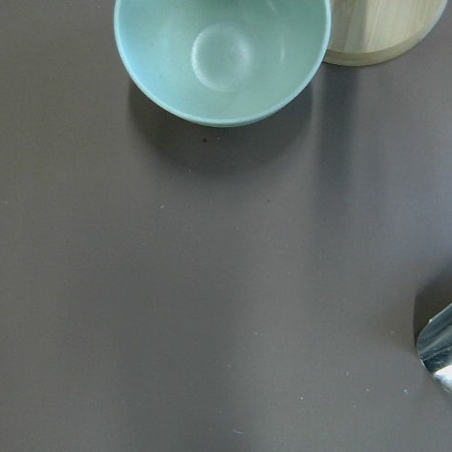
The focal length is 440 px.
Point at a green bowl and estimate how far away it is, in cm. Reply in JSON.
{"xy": [220, 63], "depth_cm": 32.0}
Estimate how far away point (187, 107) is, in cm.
29.2
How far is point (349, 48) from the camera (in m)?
0.32
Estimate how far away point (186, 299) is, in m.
0.32
